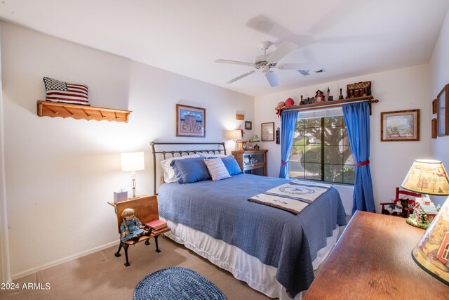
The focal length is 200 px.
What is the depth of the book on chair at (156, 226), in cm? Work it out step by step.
Edges: (147, 227), (166, 222)
Physical size ≈ 24.6 cm
Size in the image = √((166 - 147)² + (227 - 222)²) = 20 px
Distance = focal length × physical size / size in the image = 200 × 24.6 / 20 = 246.0 cm
